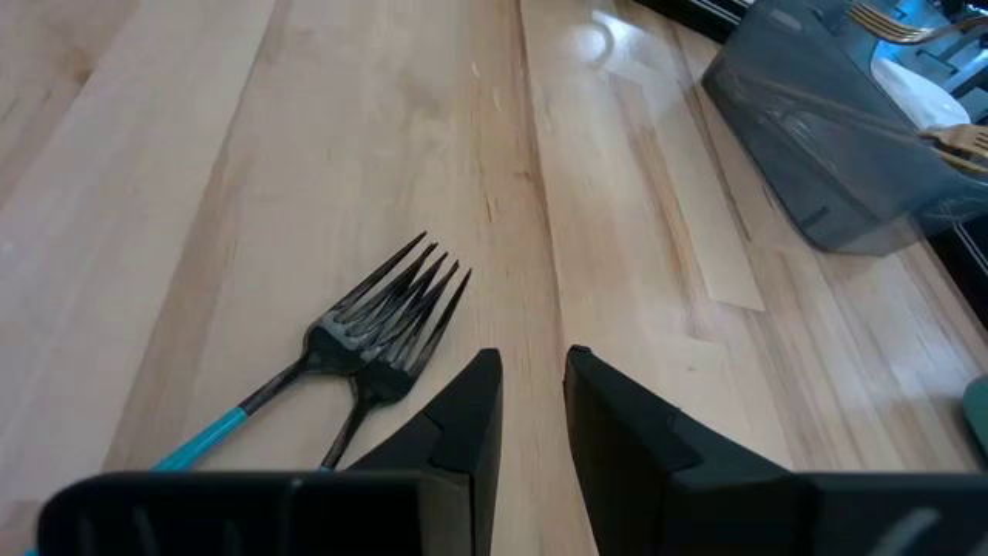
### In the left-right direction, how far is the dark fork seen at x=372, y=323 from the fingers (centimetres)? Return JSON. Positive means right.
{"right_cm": -5.1}

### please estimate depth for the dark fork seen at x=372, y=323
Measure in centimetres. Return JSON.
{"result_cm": 16.7}

